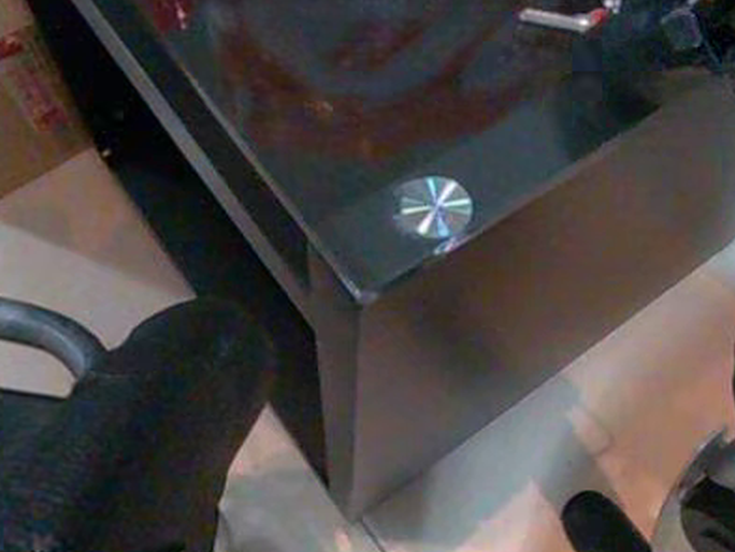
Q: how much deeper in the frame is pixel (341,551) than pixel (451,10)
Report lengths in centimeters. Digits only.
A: 37.3
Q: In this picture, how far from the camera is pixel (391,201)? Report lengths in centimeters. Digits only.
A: 31.6
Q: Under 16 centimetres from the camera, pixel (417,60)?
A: No
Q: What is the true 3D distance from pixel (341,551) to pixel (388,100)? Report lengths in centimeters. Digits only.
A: 51.7
